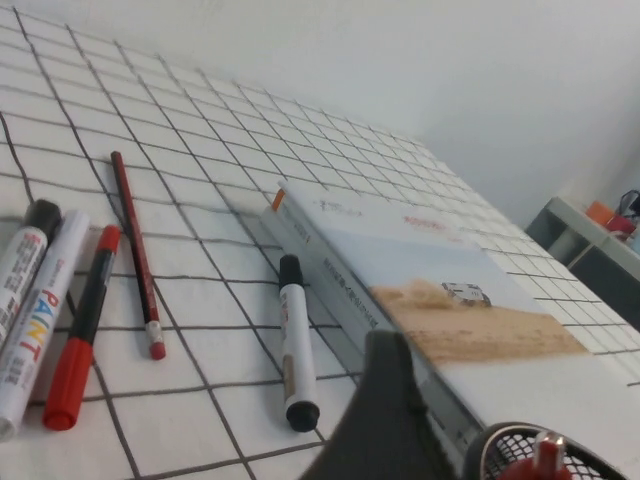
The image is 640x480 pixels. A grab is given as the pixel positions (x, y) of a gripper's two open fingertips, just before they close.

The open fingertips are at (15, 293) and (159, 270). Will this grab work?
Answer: No

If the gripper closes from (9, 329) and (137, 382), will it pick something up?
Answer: Yes

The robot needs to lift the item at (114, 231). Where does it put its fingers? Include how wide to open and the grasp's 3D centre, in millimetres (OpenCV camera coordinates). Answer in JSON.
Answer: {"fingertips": [[50, 300], [123, 321]], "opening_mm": 33, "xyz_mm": [-103, 29, 277]}

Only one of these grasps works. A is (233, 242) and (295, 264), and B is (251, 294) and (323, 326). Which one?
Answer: B

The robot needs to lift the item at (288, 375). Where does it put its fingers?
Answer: [[261, 322], [317, 343]]

